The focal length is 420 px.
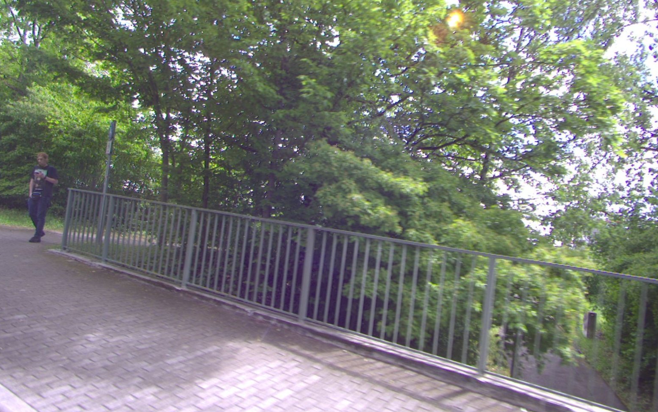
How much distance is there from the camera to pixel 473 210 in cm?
670

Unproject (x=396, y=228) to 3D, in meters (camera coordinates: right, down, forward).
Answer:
(0.78, 0.24, 4.84)

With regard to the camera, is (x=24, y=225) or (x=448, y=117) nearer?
(x=448, y=117)

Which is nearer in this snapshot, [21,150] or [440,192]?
[440,192]

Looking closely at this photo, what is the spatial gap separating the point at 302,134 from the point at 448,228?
3.05m

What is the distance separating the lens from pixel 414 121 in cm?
960

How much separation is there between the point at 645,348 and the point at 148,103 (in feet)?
46.8

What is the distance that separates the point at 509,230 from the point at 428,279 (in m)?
1.91

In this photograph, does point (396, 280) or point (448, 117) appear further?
point (448, 117)

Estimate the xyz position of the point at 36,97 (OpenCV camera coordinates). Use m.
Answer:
(-9.00, -3.21, 13.08)

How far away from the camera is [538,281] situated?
15.5ft

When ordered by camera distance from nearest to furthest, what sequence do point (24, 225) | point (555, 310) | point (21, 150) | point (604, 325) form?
point (555, 310) < point (24, 225) < point (21, 150) < point (604, 325)

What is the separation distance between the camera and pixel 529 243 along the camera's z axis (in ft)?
19.4

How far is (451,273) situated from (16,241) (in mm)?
8448

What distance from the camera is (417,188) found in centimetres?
497

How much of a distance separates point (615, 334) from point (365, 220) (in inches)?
582

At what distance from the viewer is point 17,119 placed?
42.0 feet

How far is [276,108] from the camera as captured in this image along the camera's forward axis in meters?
6.40

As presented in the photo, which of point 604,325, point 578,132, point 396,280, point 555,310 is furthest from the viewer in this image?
point 604,325

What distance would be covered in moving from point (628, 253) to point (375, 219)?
43.7 feet

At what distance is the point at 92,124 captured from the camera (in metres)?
12.7

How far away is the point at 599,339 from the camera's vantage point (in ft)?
57.5

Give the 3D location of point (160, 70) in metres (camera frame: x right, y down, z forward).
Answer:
(-2.52, -1.95, 6.32)
